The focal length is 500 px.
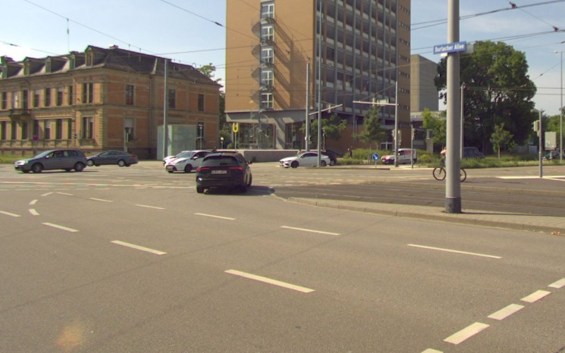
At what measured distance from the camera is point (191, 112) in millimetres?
74095

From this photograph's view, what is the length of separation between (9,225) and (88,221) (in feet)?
4.68

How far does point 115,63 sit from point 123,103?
213 inches

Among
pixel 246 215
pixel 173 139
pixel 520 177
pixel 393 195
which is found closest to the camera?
pixel 246 215

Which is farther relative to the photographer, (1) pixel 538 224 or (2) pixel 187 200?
(2) pixel 187 200

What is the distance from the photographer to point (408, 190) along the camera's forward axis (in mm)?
21007

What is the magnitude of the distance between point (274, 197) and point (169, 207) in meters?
4.38

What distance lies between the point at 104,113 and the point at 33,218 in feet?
177

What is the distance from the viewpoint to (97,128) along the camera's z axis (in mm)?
63053

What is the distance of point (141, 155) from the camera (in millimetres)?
67183

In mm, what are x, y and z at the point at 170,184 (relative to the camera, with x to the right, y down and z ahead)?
(-5280, 344, 25075)

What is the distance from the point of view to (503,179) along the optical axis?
26.4 m

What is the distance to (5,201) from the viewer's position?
1635cm

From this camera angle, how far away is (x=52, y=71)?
70.1 m

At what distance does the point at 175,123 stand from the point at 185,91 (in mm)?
4830

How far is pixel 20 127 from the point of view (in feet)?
243

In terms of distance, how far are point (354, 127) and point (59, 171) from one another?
169 ft

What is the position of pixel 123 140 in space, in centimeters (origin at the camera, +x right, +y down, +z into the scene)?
(-1959, -455, 6508)

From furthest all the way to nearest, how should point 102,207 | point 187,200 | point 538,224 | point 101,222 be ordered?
point 187,200 > point 102,207 > point 101,222 > point 538,224

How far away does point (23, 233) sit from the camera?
981cm

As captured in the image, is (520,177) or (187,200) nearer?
(187,200)

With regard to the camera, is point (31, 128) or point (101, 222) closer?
point (101, 222)

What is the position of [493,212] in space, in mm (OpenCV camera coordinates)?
(5058, 869, 11629)
